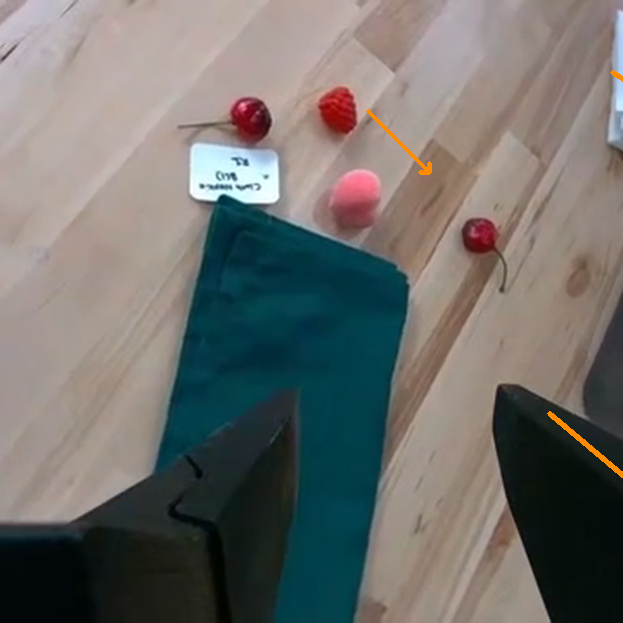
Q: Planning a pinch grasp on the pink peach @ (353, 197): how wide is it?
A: approximately 3.1 cm
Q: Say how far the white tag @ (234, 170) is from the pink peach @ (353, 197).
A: approximately 7.1 cm
